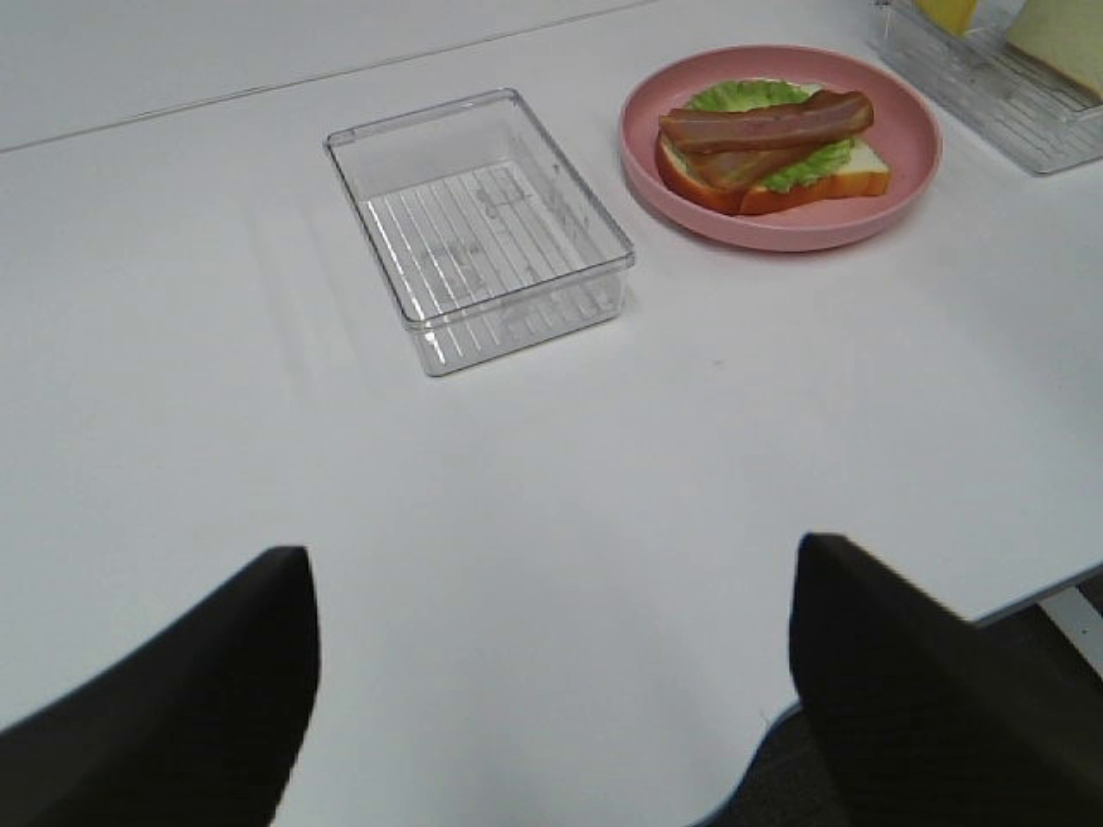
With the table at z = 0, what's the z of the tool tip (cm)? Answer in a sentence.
The fingertips are 24.7 centimeters off the table.
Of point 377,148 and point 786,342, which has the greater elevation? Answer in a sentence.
The one that's higher is point 377,148.
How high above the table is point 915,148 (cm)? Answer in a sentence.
Measured up from the table, point 915,148 is at 1.9 centimeters.
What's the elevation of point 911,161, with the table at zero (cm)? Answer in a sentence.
Measured up from the table, point 911,161 is at 1.6 centimeters.
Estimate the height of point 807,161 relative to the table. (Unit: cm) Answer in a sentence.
Point 807,161 is 2.9 centimeters above the table.
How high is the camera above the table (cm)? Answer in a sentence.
The camera is 35.9 centimeters above the table.
